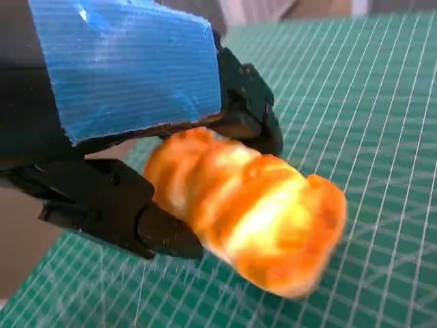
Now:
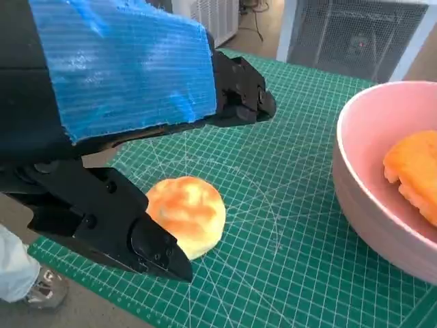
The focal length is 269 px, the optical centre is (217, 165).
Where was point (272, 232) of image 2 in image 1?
out of view
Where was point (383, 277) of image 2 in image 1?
out of view
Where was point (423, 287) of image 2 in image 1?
out of view
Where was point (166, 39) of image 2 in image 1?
moved
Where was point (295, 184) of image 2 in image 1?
out of view
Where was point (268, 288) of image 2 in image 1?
out of view
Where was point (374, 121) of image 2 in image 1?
out of view
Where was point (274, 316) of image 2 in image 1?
out of view
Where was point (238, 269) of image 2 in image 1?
out of view
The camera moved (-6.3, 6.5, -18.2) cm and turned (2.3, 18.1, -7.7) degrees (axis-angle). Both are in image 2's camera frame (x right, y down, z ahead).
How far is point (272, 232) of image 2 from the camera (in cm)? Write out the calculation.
Match in image 1: out of view, so can't triangulate
Depth ≈ 25.8 cm
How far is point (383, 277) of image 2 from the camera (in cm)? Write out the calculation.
Match in image 1: out of view, so can't triangulate
Depth ≈ 22.9 cm
